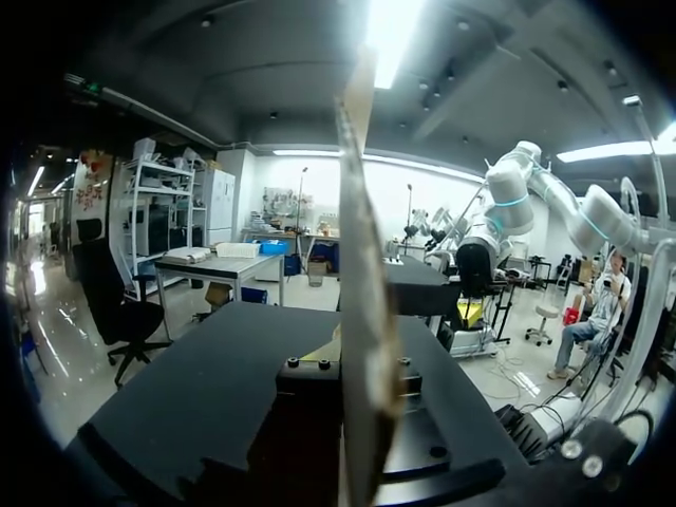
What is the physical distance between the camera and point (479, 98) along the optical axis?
7.197 ft

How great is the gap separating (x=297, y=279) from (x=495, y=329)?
10.431 ft

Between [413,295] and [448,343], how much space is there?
74.4cm

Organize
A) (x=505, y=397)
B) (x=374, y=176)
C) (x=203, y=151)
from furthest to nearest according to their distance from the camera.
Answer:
(x=374, y=176), (x=203, y=151), (x=505, y=397)

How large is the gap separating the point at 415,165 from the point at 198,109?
448.0cm

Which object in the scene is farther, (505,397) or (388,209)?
(388,209)

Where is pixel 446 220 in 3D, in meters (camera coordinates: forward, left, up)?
(2.030, -0.974, 0.411)

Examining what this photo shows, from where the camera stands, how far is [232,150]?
3.66 metres

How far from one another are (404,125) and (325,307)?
3802 millimetres

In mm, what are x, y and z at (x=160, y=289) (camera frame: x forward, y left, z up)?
(1163, 1355, -204)

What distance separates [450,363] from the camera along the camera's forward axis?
45.8 centimetres

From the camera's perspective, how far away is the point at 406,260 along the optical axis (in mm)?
1980

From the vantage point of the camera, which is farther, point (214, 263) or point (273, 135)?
point (273, 135)

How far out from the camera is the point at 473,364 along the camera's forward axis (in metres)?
1.52

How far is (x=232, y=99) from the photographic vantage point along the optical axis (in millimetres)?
2725

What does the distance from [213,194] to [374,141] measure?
3184 millimetres

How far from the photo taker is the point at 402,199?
4.67m

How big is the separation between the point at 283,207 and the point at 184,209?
2.28m

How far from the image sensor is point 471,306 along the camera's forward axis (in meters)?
0.34

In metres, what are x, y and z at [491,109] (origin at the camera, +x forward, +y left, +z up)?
(2.326, -2.269, 2.410)

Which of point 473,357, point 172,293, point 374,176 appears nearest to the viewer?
point 473,357

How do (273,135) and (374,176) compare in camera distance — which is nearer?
(273,135)

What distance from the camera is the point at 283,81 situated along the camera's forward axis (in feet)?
7.94
